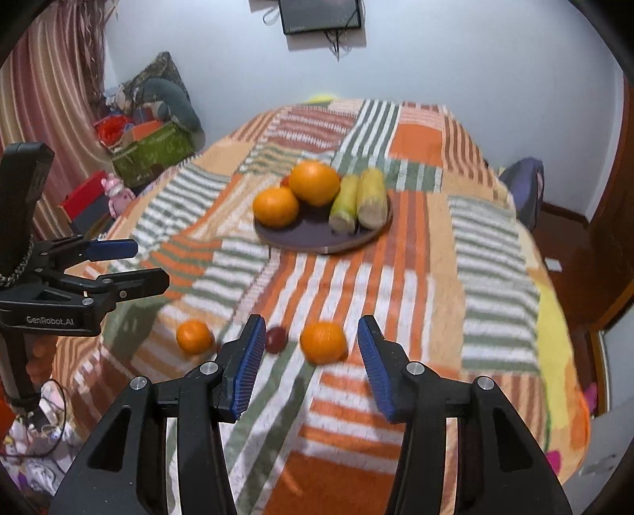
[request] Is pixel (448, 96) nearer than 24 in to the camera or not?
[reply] no
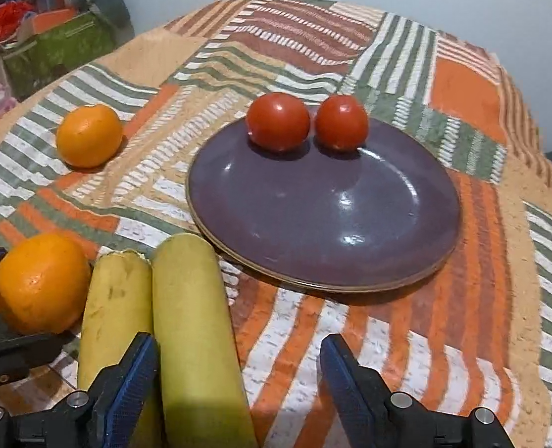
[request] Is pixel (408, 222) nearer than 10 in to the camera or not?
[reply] yes
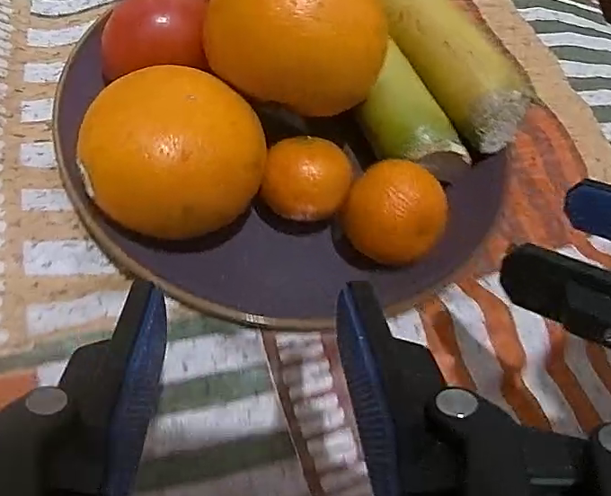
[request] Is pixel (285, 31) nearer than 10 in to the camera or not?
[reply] yes
